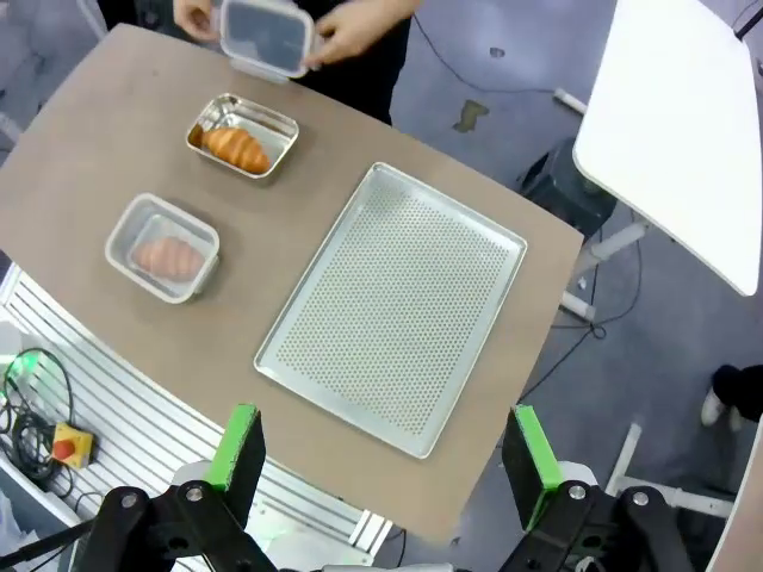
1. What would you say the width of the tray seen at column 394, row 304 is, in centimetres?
30.6 centimetres
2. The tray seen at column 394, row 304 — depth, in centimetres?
68.8 centimetres
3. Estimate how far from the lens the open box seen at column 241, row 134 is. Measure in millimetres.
686 millimetres
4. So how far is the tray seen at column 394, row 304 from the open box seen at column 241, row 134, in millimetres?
395 millimetres
